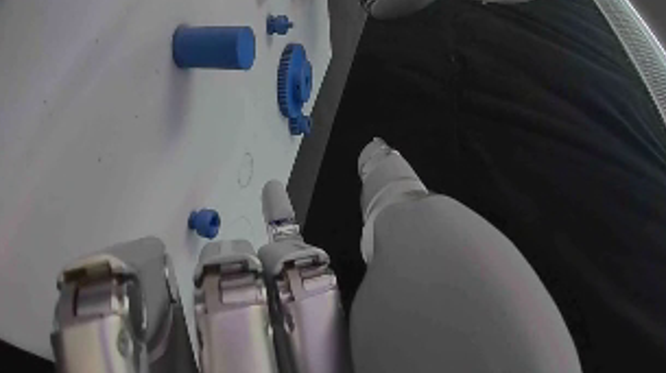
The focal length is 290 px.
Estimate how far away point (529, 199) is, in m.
0.833
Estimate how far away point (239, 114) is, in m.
0.193
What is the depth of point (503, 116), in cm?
98.2
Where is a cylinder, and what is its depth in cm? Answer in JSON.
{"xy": [191, 46], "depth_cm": 11.1}
